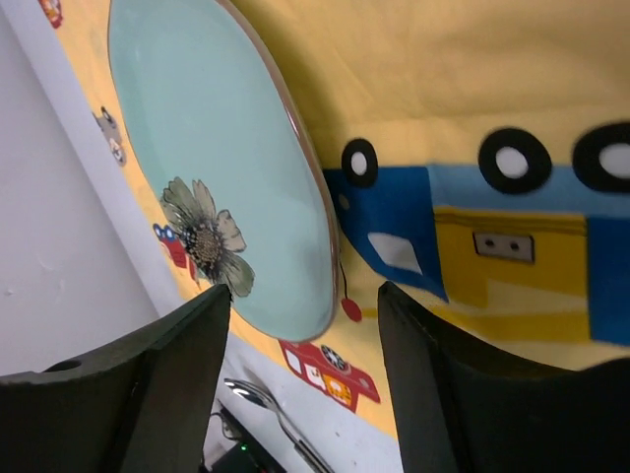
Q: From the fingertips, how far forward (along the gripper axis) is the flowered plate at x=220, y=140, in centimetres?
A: 8.6 centimetres.
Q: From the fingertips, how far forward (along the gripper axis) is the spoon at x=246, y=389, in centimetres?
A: 5.9 centimetres.
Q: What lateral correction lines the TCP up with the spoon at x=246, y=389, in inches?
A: Left by 2.7 inches.
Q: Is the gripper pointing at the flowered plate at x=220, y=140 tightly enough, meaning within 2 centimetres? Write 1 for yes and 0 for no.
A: 0
